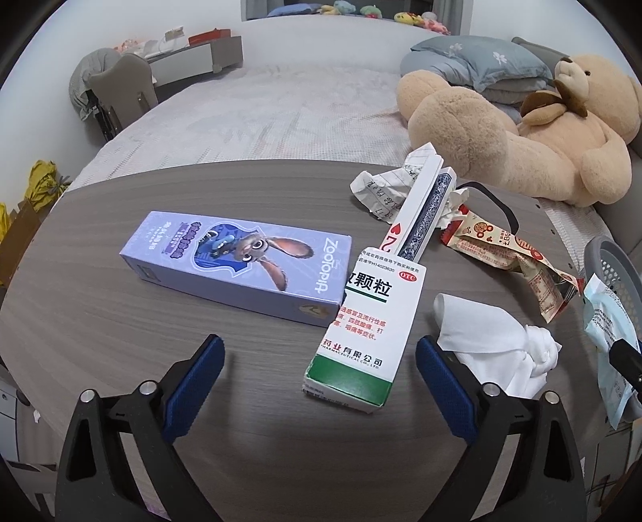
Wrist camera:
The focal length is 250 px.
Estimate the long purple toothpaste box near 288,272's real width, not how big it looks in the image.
about 0.051 m
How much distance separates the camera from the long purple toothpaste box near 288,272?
about 0.122 m
